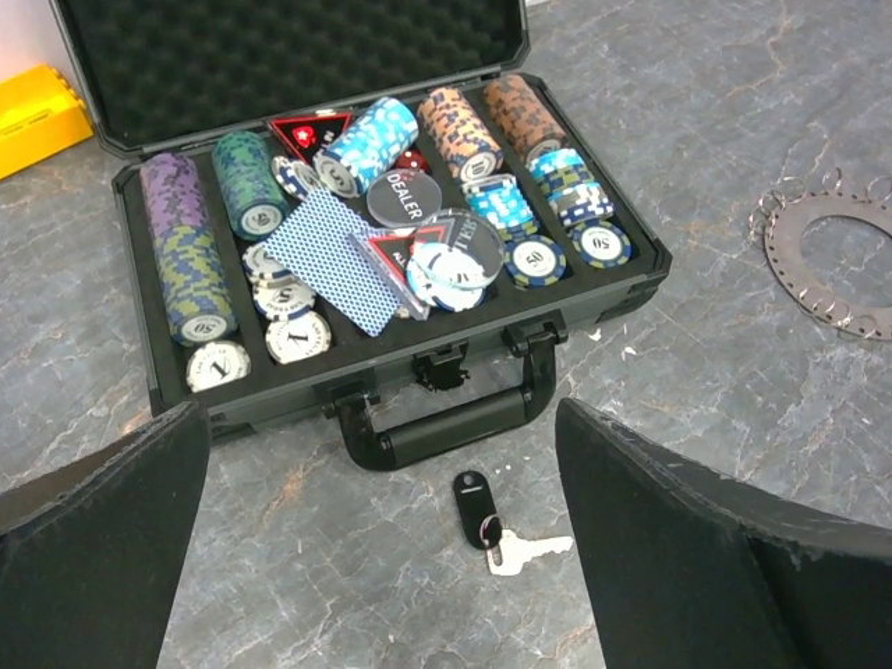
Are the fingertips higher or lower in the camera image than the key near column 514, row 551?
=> Higher
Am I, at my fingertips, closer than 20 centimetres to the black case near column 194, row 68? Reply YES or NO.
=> NO
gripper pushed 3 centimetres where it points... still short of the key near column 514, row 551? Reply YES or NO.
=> YES
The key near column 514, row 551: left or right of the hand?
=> Right
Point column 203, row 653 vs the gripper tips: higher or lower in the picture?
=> Lower
